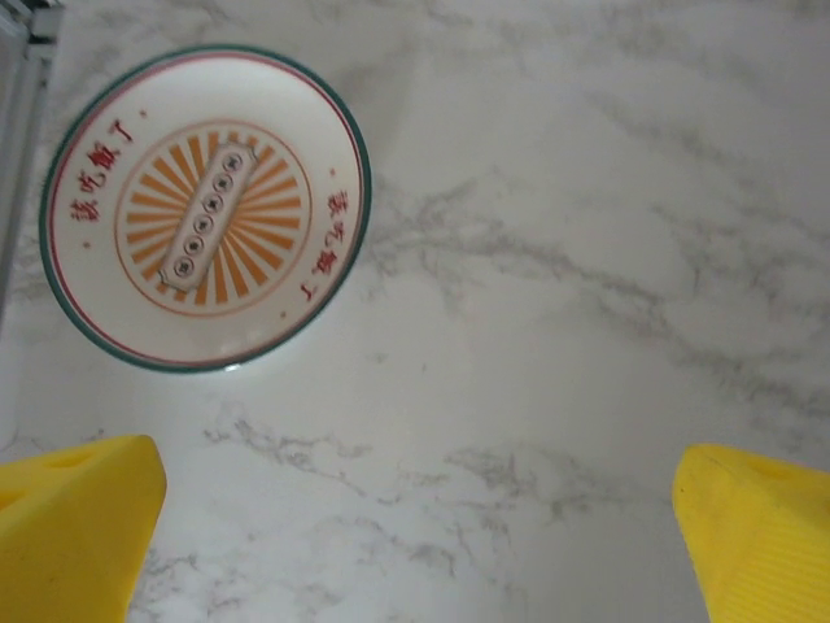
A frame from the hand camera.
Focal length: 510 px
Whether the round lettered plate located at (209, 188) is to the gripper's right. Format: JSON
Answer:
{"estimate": false}
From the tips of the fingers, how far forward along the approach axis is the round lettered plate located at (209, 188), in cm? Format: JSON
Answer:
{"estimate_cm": 23.7}
